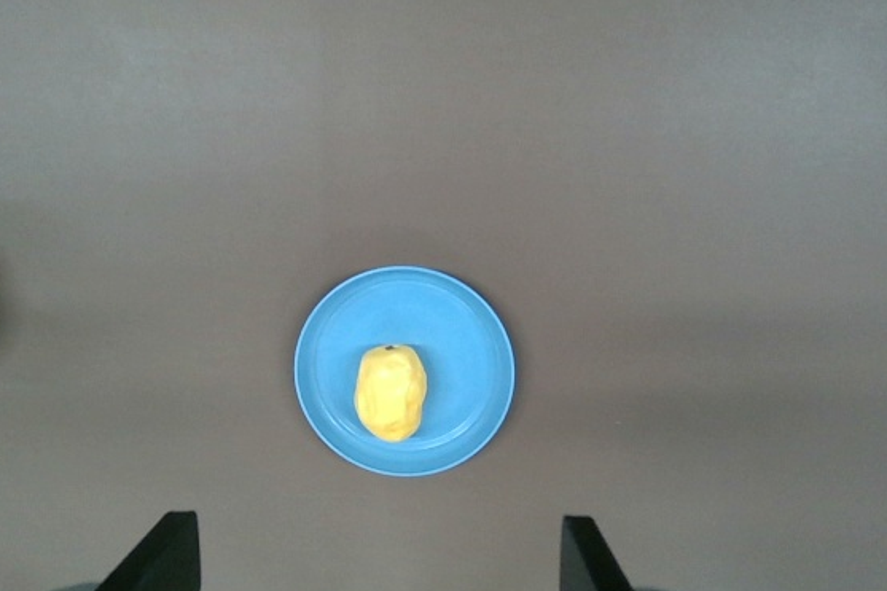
[request] If both were equally far from the lens, would the blue plate at pixel column 413, row 306 block more of the view behind it than the lumpy yellow potato?
[reply] Yes
[request] Suppose the length of the lumpy yellow potato minus the length of the blue plate at pixel column 413, row 306 came out below zero. Must something have gone wrong?
[reply] No
